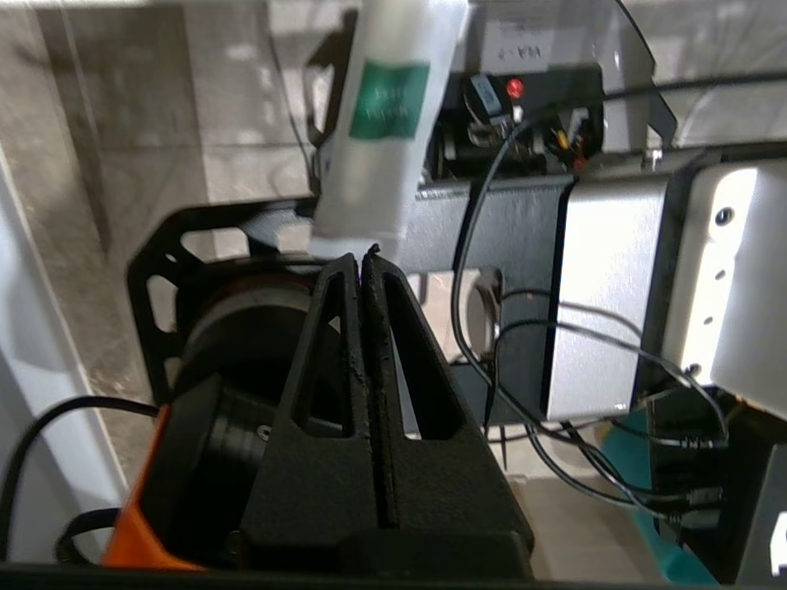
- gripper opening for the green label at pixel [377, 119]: 2.4 cm
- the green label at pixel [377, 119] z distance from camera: 19.5 cm
